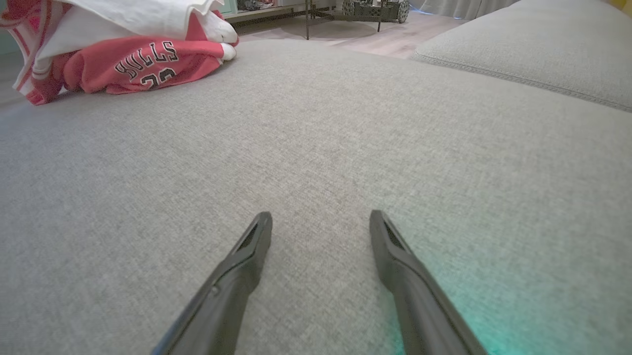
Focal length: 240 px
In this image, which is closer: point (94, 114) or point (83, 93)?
Point (94, 114)
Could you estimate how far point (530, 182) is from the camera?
11.8 cm
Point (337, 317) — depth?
8.2 cm
